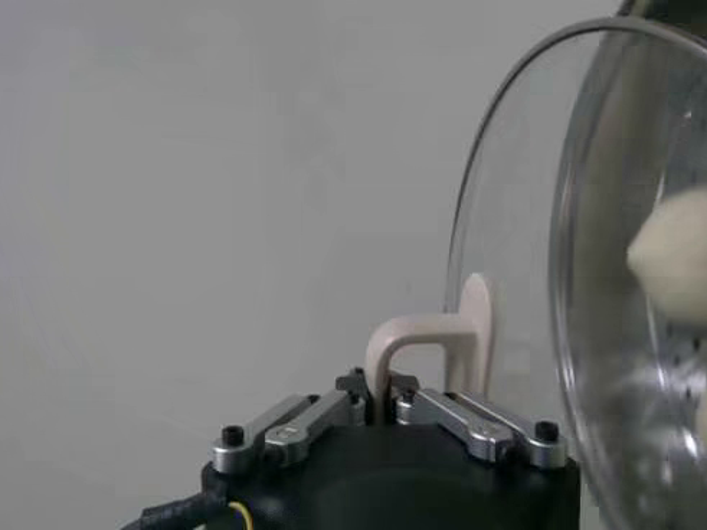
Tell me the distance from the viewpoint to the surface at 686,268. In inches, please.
Depth: 10.2 inches.

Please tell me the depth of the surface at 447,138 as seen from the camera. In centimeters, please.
53.2 centimeters, roughly.

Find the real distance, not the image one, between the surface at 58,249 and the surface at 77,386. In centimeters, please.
That's roughly 18.0 centimeters.

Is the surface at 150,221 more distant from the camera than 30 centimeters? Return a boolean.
True

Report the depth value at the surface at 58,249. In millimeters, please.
583 millimeters or so.

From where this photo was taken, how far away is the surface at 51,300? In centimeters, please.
59.3 centimeters from the camera.

